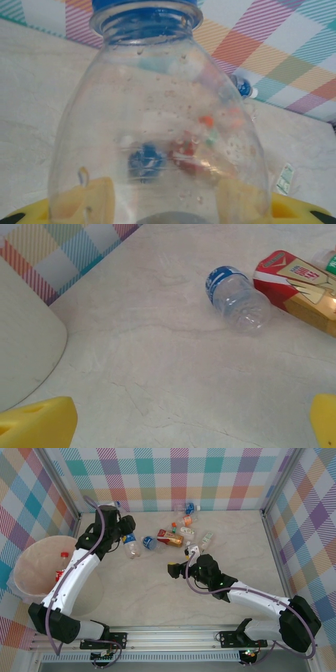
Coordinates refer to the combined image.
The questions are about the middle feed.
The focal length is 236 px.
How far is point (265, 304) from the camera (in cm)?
29.4
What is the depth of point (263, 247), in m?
0.468
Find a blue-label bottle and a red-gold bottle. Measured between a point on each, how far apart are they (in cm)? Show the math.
Blue-label bottle: at (237, 298), depth ≈ 28.7 cm
Red-gold bottle: at (311, 295), depth ≈ 28.0 cm
Difference across the image ≈ 8.8 cm
Depth difference = 28.7 − 28.0 = 0.7 cm
Straight-line distance = √(difference across the image² + depth difference²) = √(8.8² + 0.7²) = 8.8 cm
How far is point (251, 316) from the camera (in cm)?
30.1
